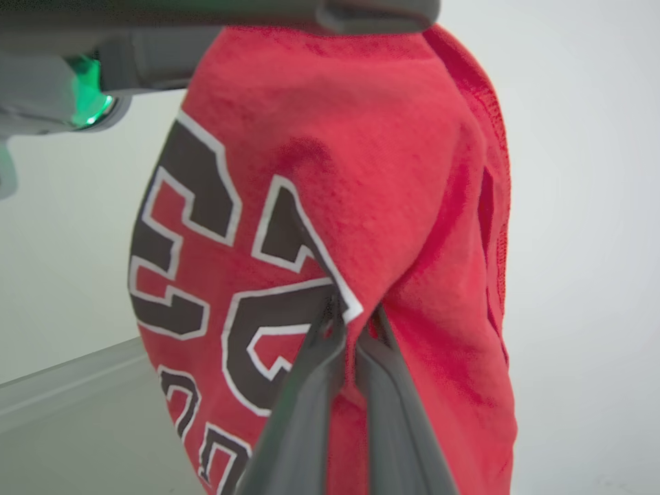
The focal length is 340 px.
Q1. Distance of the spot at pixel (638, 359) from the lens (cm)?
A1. 43.0 cm

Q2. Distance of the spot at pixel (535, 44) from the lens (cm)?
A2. 47.9 cm

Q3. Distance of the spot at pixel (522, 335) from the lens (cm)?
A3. 53.8 cm

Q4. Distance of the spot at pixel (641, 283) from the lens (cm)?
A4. 42.1 cm

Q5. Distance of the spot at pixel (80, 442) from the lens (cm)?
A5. 67.1 cm

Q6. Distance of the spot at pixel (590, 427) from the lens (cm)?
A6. 47.9 cm

